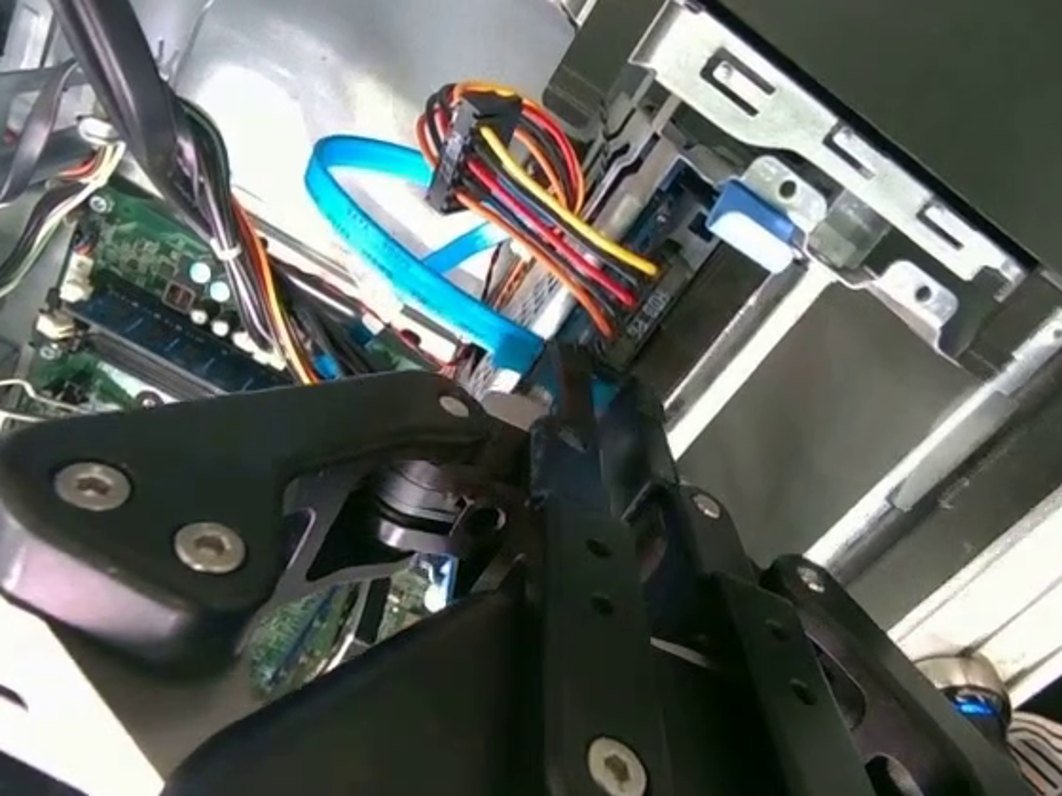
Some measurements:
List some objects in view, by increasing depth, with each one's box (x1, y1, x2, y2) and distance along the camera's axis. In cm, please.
- blue flat SATA cable: [305, 136, 544, 375]; 15.7 cm
- blue flat SATA cable: [421, 224, 508, 273]; 23.3 cm
- black cable bundle: [273, 262, 383, 375]; 25.7 cm
- green circuit board: [83, 188, 224, 296]; 28.9 cm
- green circuit board: [27, 345, 138, 411]; 31.5 cm

